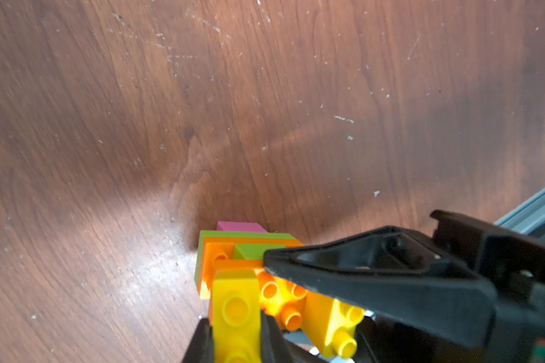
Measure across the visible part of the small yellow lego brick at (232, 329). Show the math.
Real span ≈ 1.5 cm
Edge pixels: (212, 330), (260, 328)
Span in the image = √((260 - 212)² + (330 - 328)²) = 48 px
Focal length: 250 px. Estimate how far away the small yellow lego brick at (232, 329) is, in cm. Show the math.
Distance from the camera = focal length · real span / span in the image = 250 · 1.5 / 48 = 7.8 cm
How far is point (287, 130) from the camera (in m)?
0.183
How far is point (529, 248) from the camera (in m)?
0.091
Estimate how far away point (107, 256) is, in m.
0.159
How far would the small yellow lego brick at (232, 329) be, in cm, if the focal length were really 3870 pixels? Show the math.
Distance from the camera = focal length · real span / span in the image = 3870 · 1.5 / 48 = 120.9 cm
